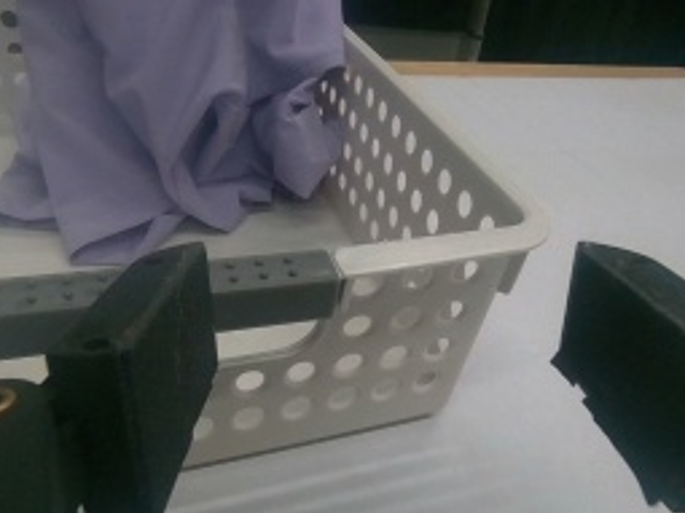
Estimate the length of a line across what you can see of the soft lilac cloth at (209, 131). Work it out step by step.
Actual size: about 14.5 cm
Edge pixels: (17, 131), (339, 131)
Size in pixels = 339 - 17 = 322 px
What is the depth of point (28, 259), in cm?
24.9
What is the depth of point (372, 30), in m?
1.69
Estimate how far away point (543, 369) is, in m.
0.24
